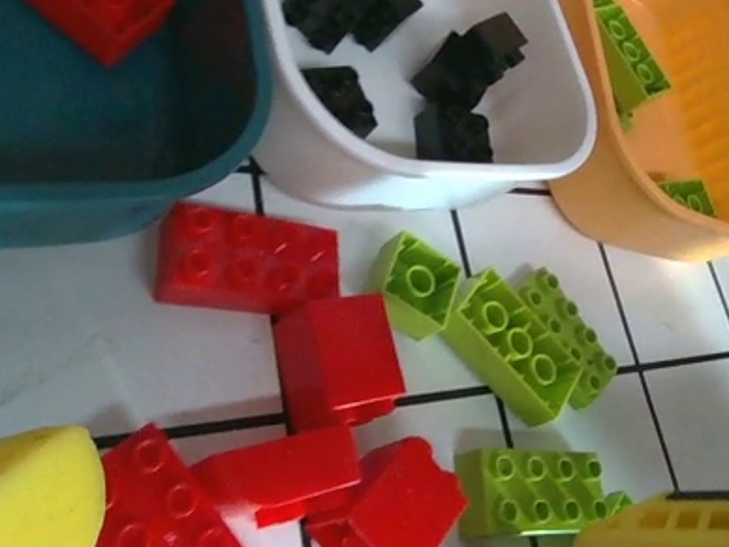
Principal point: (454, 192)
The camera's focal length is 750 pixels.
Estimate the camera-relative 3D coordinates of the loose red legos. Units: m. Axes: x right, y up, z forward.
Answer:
(-0.074, -0.023, 0.261)
